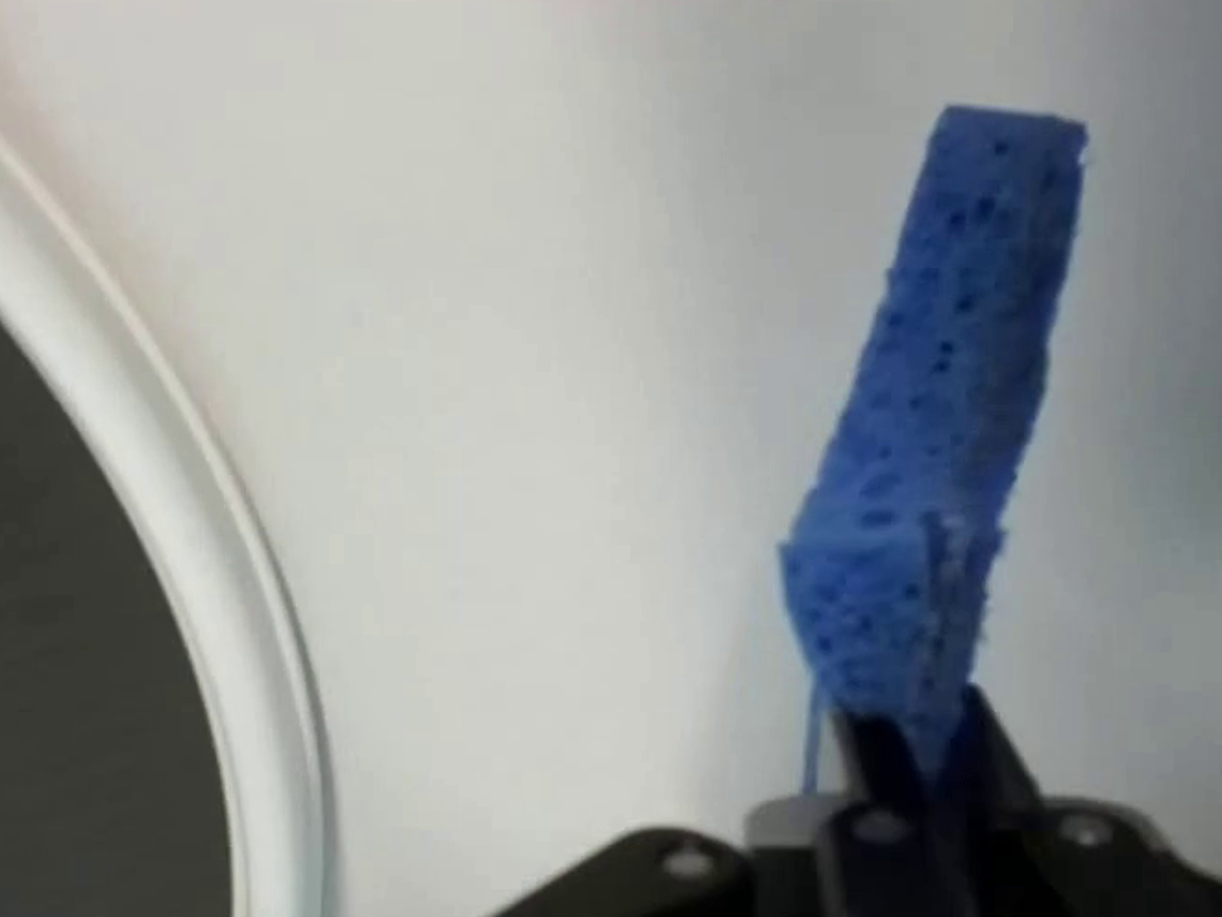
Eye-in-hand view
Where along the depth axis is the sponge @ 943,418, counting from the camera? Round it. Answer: approx. 15cm
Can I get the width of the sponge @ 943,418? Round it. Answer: approx. 2cm
